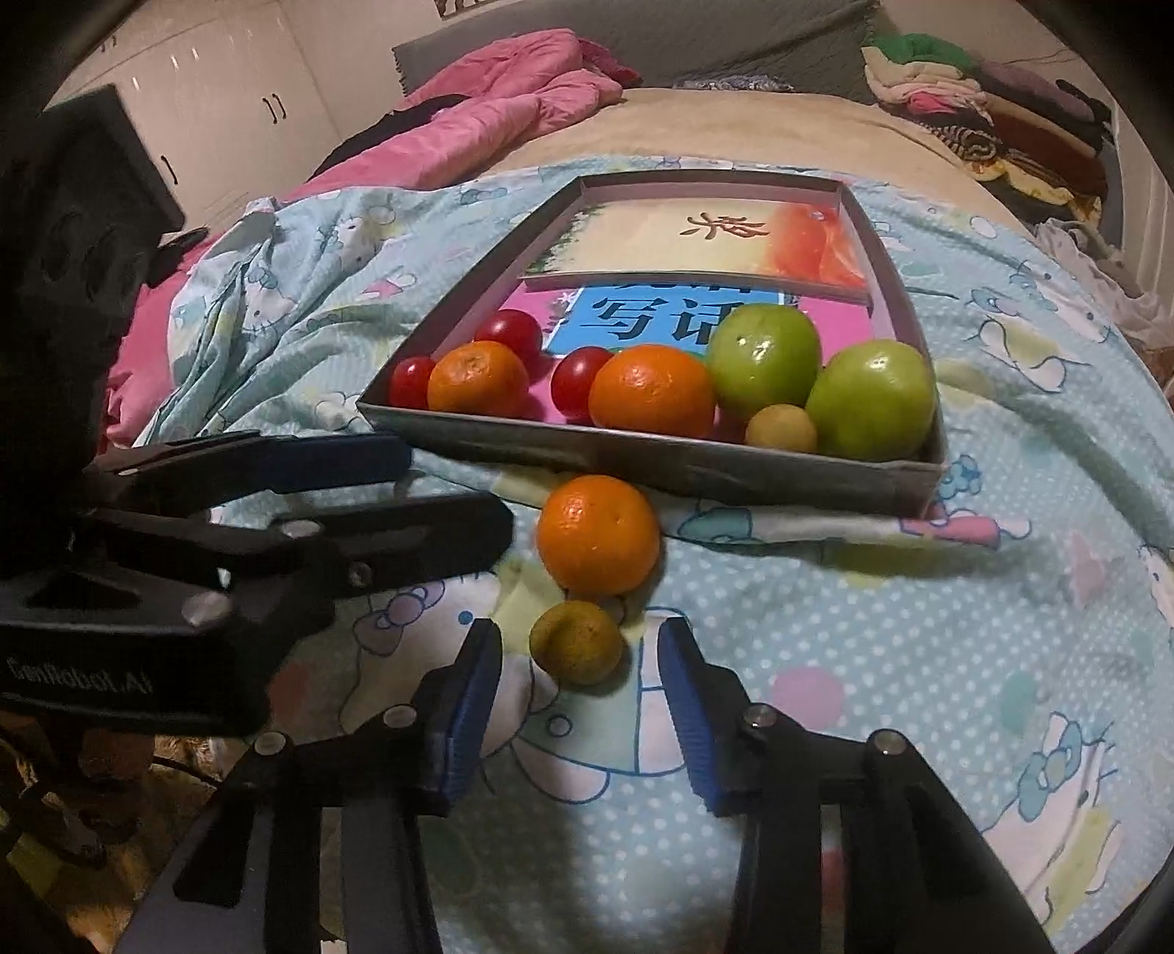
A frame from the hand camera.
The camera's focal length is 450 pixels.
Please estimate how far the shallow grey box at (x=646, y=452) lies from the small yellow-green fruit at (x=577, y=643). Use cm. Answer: approx. 5.9 cm
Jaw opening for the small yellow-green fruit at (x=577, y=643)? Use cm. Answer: approx. 2.8 cm
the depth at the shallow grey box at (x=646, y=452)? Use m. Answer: approx. 0.132 m
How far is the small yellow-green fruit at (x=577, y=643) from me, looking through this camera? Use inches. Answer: approx. 5.0 in
